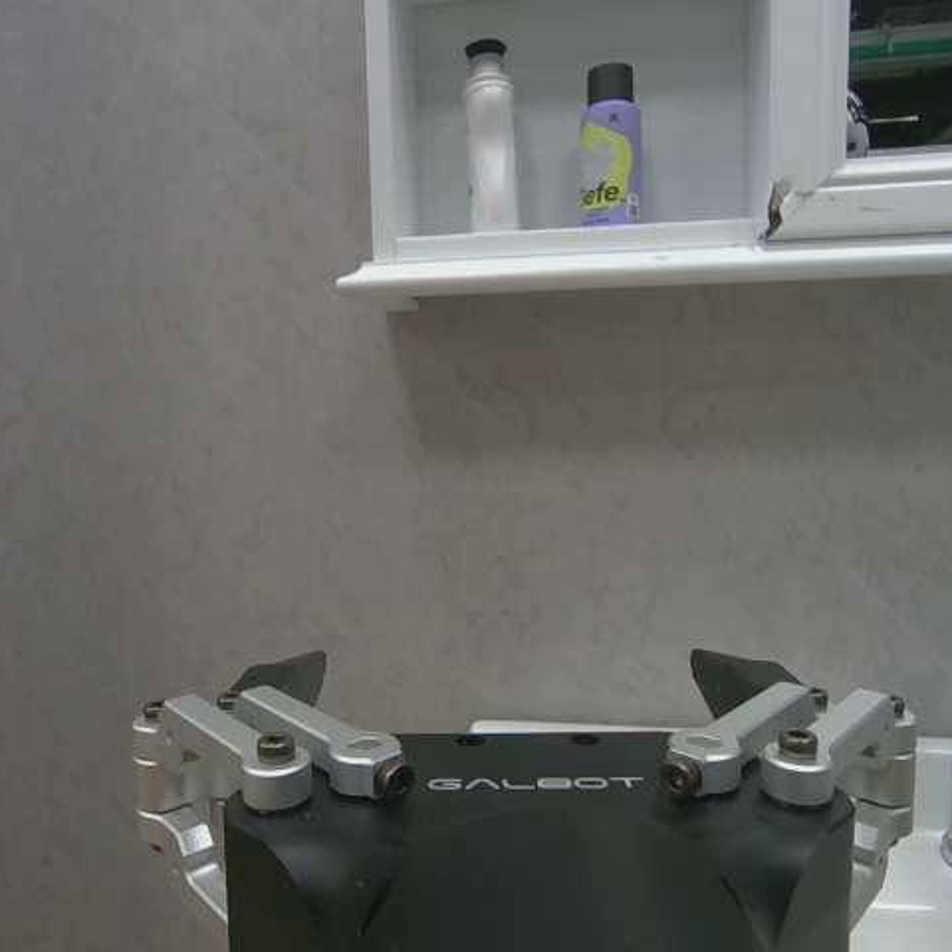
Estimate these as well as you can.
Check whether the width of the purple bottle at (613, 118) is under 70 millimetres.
Yes.
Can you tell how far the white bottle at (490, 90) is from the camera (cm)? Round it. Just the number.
55
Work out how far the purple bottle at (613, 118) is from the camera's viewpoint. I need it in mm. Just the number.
531
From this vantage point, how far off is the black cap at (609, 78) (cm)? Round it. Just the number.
53
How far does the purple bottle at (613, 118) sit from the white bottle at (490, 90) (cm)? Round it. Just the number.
9
